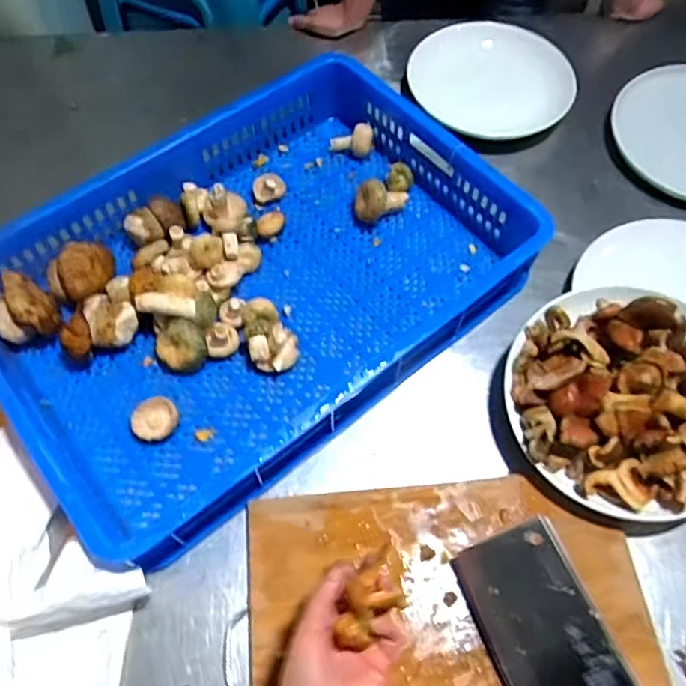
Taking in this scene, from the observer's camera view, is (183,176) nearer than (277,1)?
Yes

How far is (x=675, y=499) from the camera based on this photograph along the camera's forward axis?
1.878 feet

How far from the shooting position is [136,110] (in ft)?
3.970

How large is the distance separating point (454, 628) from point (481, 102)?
0.772 meters

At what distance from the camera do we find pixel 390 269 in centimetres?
76.6

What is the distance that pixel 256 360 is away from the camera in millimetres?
668

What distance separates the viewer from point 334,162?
0.863 metres

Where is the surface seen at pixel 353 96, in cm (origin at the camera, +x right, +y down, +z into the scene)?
(1.6, -35.6, 85.5)

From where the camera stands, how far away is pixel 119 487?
622 millimetres

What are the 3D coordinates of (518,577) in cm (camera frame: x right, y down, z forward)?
(15.8, 21.1, 53.2)

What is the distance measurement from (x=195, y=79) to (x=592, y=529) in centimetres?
111.0

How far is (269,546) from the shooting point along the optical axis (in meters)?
0.583

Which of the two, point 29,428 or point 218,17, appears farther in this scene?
point 218,17

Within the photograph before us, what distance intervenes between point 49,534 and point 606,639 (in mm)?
530

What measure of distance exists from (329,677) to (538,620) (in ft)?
0.669

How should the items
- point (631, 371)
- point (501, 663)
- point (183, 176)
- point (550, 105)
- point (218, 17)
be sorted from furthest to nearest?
point (218, 17)
point (550, 105)
point (183, 176)
point (631, 371)
point (501, 663)

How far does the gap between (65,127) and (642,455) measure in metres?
1.152

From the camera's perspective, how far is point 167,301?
0.659m

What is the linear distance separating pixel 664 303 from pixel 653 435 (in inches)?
5.34

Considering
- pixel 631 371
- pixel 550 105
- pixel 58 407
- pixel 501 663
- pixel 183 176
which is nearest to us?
pixel 501 663

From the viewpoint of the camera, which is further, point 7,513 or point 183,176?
point 183,176

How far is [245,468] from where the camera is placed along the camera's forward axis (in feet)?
1.790

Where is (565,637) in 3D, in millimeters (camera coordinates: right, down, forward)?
(190, 253, 506)
